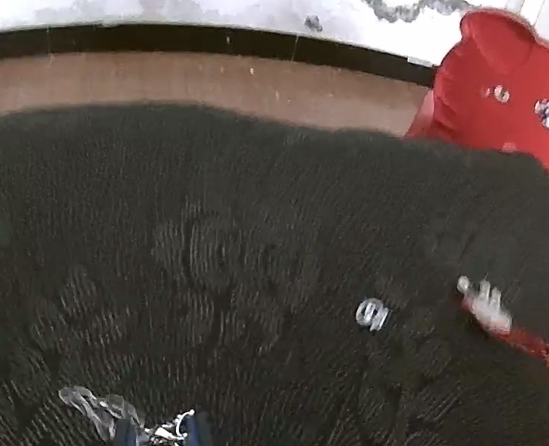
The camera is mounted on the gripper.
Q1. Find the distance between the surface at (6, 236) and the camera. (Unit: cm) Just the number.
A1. 21.2

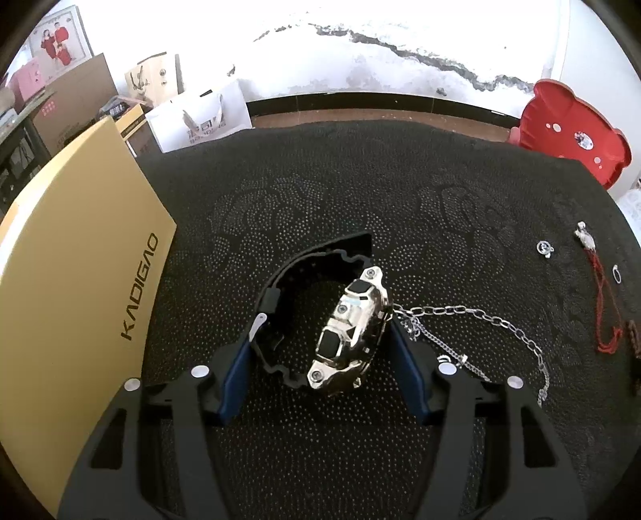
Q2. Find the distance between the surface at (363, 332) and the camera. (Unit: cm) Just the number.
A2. 8.4

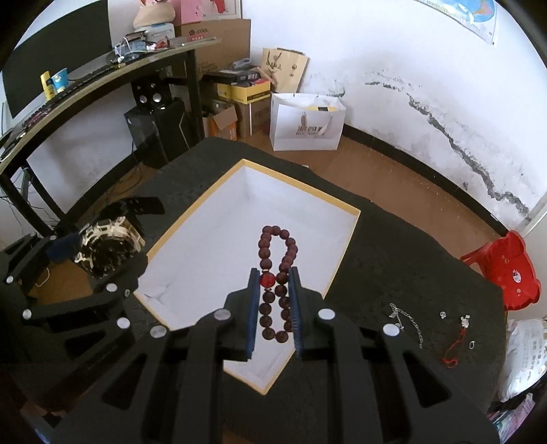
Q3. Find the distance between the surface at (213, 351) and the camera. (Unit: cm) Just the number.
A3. 5.8

